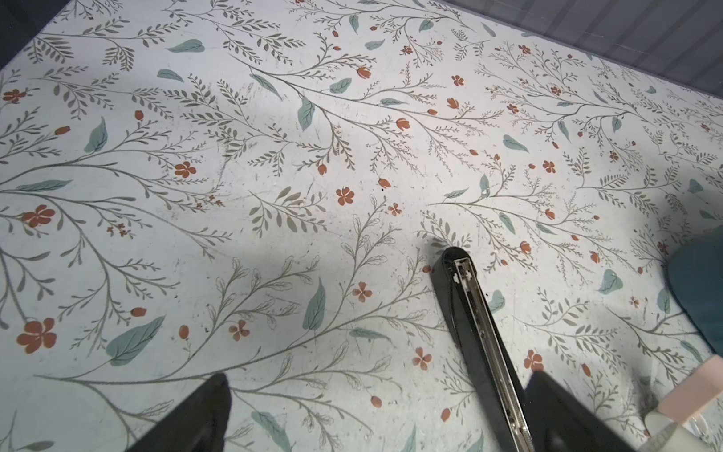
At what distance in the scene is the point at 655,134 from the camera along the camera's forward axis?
38.8cm

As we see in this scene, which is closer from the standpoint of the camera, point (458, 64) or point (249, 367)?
point (249, 367)

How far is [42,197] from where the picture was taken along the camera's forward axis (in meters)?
0.219

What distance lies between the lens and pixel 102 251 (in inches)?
8.35

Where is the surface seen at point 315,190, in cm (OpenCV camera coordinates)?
(-3.9, -2.9, 25.9)

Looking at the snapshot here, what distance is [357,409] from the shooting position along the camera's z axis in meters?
0.200

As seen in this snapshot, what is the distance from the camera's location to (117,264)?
21.1 centimetres

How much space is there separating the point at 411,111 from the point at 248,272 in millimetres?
221

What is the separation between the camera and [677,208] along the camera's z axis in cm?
33.6

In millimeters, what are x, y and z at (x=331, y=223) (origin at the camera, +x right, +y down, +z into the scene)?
(-24, -2, 250)

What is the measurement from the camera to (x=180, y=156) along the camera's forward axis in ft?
0.820

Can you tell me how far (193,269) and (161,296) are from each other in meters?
0.024

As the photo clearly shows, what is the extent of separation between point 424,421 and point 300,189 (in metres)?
0.187

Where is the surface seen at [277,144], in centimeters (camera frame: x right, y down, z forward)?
(-7.4, -6.9, 27.1)

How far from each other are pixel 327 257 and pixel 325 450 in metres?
0.116

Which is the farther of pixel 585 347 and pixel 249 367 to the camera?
pixel 585 347

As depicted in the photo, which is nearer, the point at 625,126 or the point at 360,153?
the point at 360,153

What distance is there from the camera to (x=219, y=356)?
0.654ft

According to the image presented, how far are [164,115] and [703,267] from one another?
19.40 inches

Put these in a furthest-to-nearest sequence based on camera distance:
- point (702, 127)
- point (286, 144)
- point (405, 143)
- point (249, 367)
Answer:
1. point (702, 127)
2. point (405, 143)
3. point (286, 144)
4. point (249, 367)

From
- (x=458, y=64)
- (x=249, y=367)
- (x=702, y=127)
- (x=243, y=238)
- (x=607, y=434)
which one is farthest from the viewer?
(x=702, y=127)

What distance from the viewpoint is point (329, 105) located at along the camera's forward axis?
11.83 inches

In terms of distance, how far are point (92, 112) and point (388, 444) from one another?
323 millimetres
